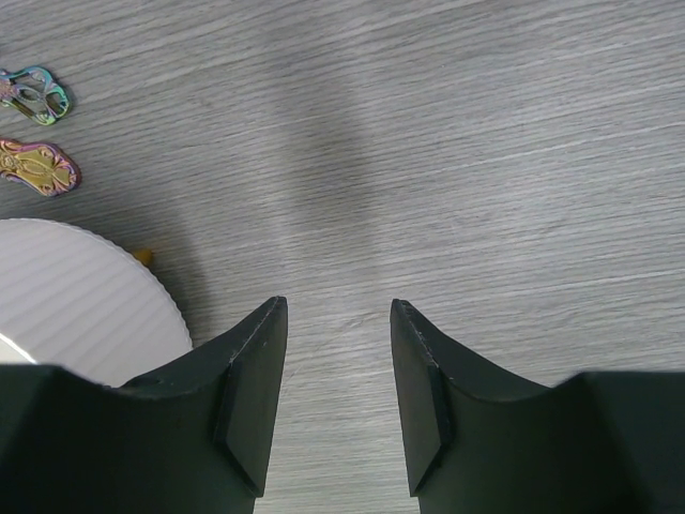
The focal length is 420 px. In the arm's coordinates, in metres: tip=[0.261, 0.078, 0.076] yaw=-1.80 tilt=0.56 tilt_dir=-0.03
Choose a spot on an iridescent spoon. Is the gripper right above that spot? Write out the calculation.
Iridescent spoon: pixel (34, 165)
Where the gripper would land: (355, 252)
Error right in the image: about -0.159 m
Error up in the image: about 0.041 m
Image right, in the arm's axes = (cos(yaw), sin(yaw)) = (cos(-1.80), sin(-1.80)) = (-0.227, -0.974)
Image up, in the arm's axes = (-sin(yaw), cos(yaw)) = (0.974, -0.227)
Move = error right * image right + error up * image up = -0.159 * (-0.227, -0.974) + 0.041 * (0.974, -0.227) = (0.076, 0.146) m
Target = tip + move = (0.261, 0.078) + (0.076, 0.146) = (0.337, 0.224) m
Distance to move = sqrt(0.076^2 + 0.146^2) = 0.165 m
Lined up (within 0.02 m)? 0.165 >= 0.02, so no
